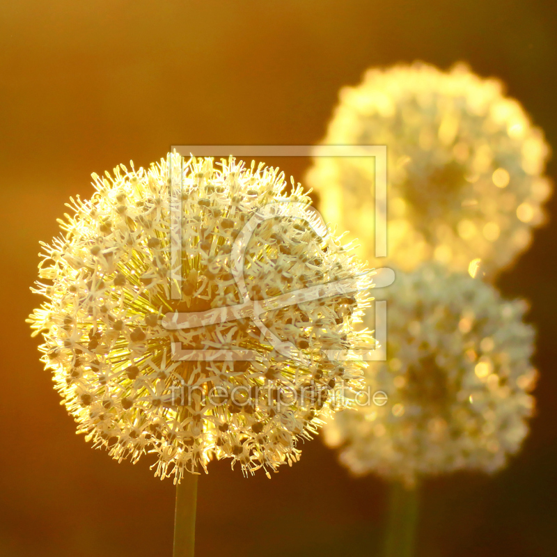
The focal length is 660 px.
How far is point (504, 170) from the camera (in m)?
0.31
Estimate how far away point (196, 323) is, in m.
0.19
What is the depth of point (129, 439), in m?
0.20
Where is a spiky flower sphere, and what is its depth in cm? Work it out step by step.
Location: (138, 299)
Edges: (54, 240), (338, 402)
Span in pixels = √((338 − 54)² + (402 − 240)²) = 327 px
True span ≈ 10.0 cm
Depth = focal length × true span ÷ span in pixels = 660 × 10.0 ÷ 327 = 20.2 cm
